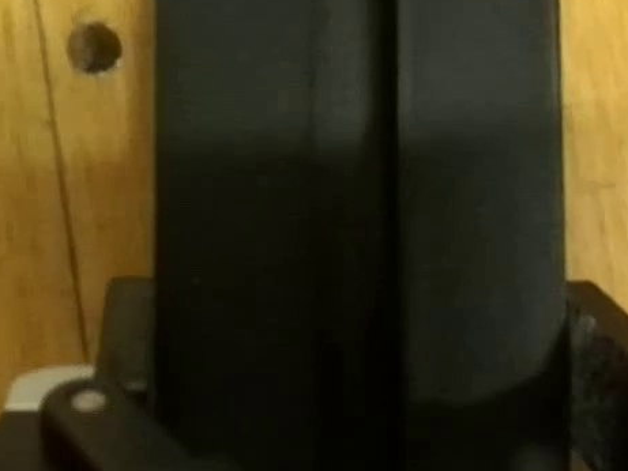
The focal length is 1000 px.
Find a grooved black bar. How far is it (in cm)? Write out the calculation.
Pixel: (480, 117)
Edges: (399, 230), (561, 226)
Size in pixels = sqrt((561 - 399)^2 + (230 - 226)^2) = 162 px
Real size ≈ 2.4 cm
Distance = focal length * real size / size in pixels = 1000 * 2.4 / 162 = 14.8 cm
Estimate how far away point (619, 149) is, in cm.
17.2
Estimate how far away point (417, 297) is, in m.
0.145
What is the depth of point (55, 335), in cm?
17.2
